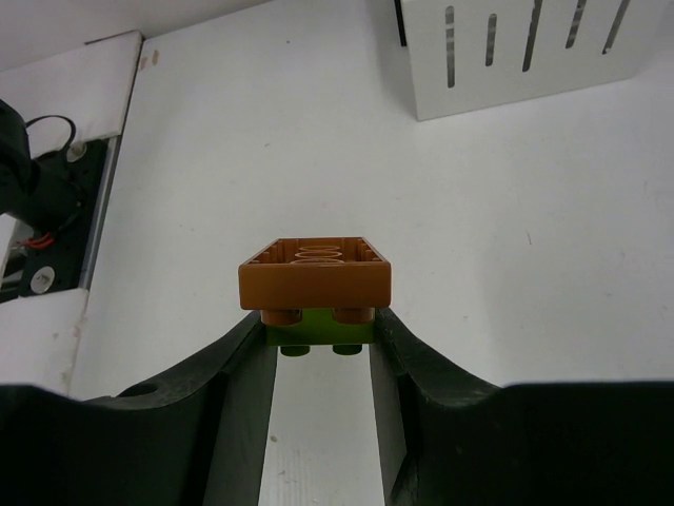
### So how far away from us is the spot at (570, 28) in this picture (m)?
0.314 m or so.

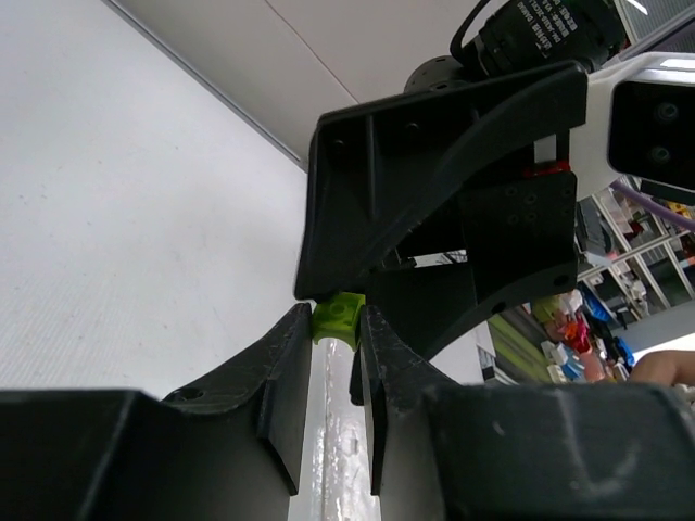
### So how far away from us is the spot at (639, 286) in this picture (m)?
4.488 m or so.

